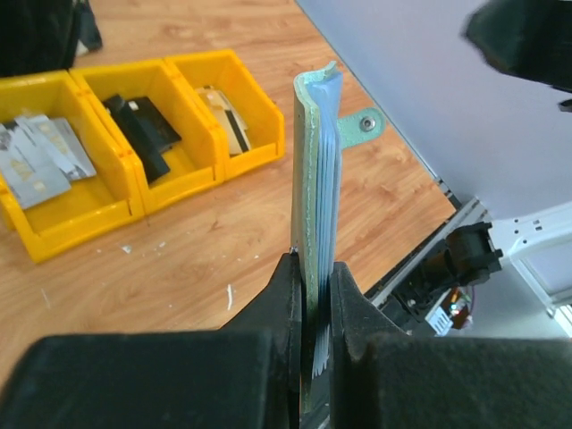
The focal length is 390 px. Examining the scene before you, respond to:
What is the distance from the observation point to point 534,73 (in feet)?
0.77

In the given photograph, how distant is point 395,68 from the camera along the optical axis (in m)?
0.89

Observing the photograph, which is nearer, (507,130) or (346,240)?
(346,240)

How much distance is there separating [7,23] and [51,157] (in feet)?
0.46

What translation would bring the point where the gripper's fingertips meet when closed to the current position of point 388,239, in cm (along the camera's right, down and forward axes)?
(17.1, 2.4, 53.1)

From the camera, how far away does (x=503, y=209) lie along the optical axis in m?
0.84

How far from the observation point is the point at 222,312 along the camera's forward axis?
1.603 ft

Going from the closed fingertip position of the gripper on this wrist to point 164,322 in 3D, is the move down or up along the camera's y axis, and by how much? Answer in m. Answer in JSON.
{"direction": "down", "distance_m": 0.103}

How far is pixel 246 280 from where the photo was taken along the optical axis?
20.55 inches

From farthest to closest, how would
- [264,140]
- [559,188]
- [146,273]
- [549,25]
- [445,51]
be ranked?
[445,51] > [559,188] > [264,140] > [146,273] > [549,25]

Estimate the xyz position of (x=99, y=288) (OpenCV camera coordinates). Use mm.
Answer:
(-204, 81, 442)

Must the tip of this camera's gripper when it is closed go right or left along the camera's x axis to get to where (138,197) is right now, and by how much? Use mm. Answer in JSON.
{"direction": "left", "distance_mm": 181}

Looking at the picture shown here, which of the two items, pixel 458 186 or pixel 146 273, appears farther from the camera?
pixel 458 186

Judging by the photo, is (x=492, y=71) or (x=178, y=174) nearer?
(x=178, y=174)

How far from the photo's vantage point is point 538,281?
0.82 meters

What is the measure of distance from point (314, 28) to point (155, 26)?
0.39 meters

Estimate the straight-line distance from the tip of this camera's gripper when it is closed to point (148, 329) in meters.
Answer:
0.35

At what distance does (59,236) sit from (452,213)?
2.345ft

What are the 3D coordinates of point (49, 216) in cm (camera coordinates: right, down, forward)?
(-26.0, 0.3, 44.9)

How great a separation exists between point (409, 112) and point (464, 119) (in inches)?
5.22

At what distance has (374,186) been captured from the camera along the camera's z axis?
0.73 m

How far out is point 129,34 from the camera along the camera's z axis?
0.64 metres

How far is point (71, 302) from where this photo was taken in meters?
0.42

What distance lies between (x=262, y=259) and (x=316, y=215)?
448 millimetres

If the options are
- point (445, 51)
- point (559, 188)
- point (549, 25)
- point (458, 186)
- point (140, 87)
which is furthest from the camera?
point (458, 186)

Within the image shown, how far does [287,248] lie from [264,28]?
501 millimetres

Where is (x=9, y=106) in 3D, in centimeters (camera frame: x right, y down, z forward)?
(-29.8, -11.7, 44.5)
